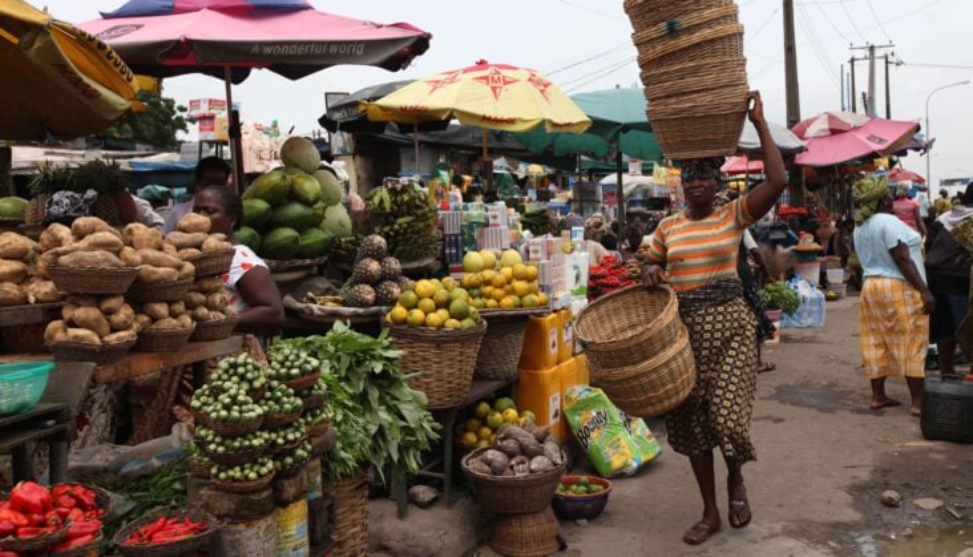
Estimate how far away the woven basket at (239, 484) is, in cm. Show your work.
Edge pixels: (210, 482), (274, 476)
True size ≈ 24.3 cm
Apparent size = √((274 - 210)² + (482 - 476)²) = 64 px
Focal length ≈ 830 px
Depth = focal length × true size / apparent size = 830 × 24.3 / 64 = 315.1 cm
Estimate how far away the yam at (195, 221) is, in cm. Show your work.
Edge pixels: (177, 223), (211, 223)
True size ≈ 15.9 cm
Apparent size = 211 - 177 = 34 px
Depth = focal length × true size / apparent size = 830 × 15.9 / 34 = 388.1 cm
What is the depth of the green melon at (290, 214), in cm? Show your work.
Edge pixels: (272, 213), (314, 220)
True size ≈ 30.1 cm
Apparent size = √((314 - 272)² + (220 - 213)²) = 43 px
Depth = focal length × true size / apparent size = 830 × 30.1 / 43 = 581.0 cm
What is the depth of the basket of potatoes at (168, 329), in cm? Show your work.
Edge pixels: (138, 325), (195, 325)
True size ≈ 23.1 cm
Apparent size = 195 - 138 = 57 px
Depth = focal length × true size / apparent size = 830 × 23.1 / 57 = 336.4 cm
